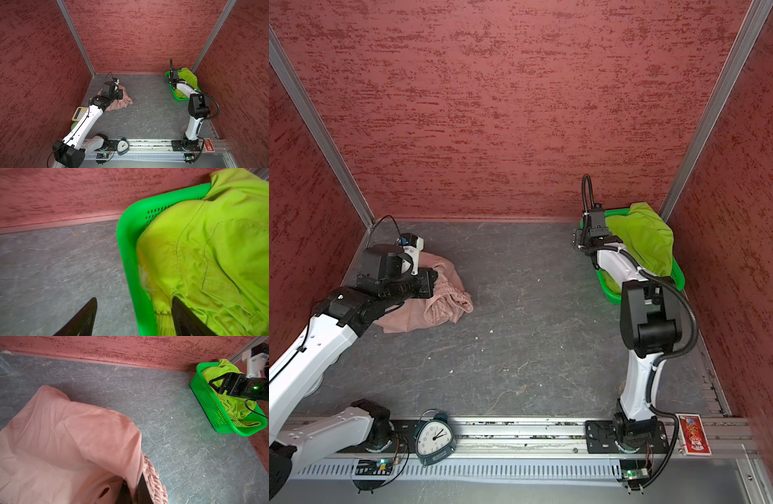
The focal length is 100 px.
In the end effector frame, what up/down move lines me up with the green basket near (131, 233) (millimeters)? 34 mm up
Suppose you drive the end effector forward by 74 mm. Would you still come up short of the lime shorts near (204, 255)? Yes
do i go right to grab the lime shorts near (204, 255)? Yes
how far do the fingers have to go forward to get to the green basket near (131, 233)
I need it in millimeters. 106 mm
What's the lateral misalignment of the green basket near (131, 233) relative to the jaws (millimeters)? 1 mm left
